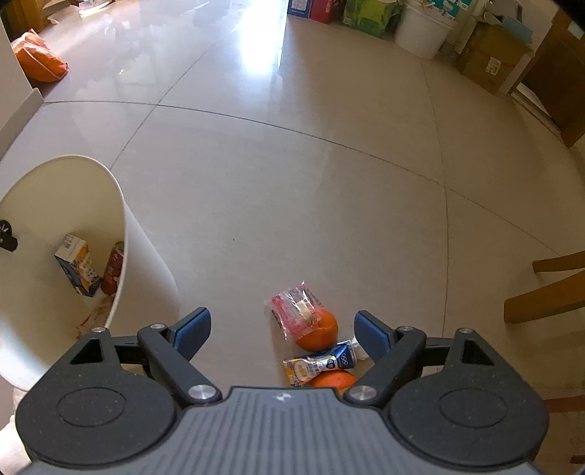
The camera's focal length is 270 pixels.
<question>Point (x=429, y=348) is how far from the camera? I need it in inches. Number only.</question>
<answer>3.1</answer>
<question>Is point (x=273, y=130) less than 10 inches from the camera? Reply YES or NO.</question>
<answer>NO.</answer>
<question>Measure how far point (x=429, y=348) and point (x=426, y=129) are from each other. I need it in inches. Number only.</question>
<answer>31.7</answer>
